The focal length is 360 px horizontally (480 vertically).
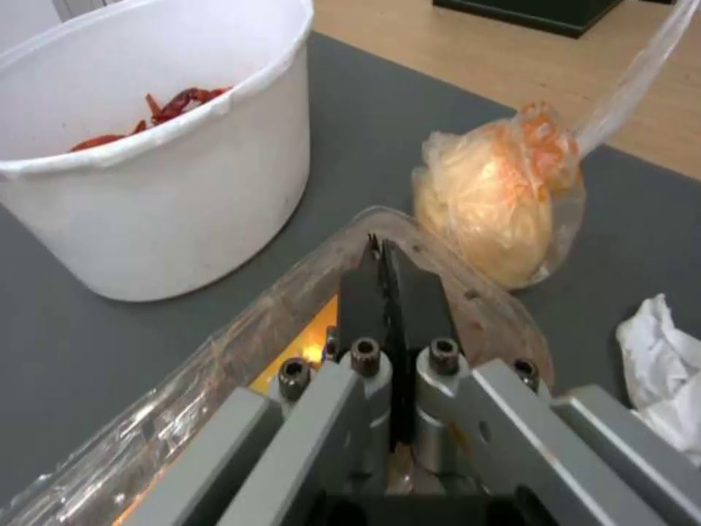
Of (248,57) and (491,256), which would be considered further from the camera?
(248,57)

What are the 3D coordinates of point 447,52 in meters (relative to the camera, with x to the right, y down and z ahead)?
(0.111, -0.182, 0.411)

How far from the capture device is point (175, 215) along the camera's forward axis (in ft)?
0.631

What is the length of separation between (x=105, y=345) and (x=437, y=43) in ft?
1.345

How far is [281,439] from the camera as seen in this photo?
0.211 feet

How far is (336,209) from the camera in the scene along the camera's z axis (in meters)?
0.266

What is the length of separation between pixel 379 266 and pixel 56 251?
0.200 m

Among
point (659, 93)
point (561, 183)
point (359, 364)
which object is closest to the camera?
point (359, 364)

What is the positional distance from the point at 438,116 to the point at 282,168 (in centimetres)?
16.1

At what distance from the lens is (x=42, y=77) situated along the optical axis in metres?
0.271

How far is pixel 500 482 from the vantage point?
0.071 metres

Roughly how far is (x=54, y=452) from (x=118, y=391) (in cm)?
3.5

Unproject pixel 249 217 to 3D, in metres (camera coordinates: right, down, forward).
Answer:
(-0.065, -0.021, 0.228)

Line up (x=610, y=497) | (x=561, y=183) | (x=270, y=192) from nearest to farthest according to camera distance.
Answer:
(x=610, y=497)
(x=561, y=183)
(x=270, y=192)

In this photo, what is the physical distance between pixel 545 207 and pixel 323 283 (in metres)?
0.126

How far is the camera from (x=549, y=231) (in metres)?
0.181

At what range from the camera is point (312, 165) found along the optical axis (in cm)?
30.3

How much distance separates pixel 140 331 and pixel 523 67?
39.1 cm

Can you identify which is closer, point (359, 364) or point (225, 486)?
point (225, 486)

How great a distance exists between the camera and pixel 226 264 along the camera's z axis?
0.235 meters

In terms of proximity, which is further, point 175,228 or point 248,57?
point 248,57

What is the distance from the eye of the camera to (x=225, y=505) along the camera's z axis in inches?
2.48

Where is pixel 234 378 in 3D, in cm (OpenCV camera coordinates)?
(-6.3, 4.8, 19.4)
